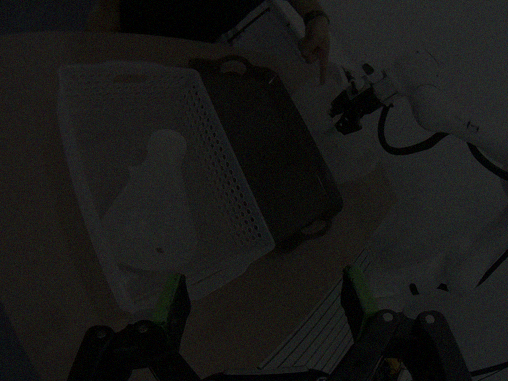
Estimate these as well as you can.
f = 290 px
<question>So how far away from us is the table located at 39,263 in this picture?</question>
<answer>Depth: 238 millimetres.</answer>
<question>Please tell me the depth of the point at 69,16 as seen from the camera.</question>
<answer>Estimated at 1243 millimetres.</answer>
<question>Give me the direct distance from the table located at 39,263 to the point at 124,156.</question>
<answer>That's roughly 178 millimetres.</answer>
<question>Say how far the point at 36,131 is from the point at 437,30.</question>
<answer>Close to 1735 millimetres.</answer>
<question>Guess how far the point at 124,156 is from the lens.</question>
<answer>The point at 124,156 sits about 355 millimetres away.</answer>
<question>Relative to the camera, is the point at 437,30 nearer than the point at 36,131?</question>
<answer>No.</answer>
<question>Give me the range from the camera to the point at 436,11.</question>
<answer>Around 1108 millimetres.</answer>
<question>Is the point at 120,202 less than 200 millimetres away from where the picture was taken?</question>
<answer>No.</answer>
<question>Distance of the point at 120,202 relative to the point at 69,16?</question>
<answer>They're about 1765 millimetres apart.</answer>
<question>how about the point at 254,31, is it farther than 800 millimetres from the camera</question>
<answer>Yes.</answer>
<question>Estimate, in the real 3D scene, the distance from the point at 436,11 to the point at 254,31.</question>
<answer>1376 millimetres</answer>
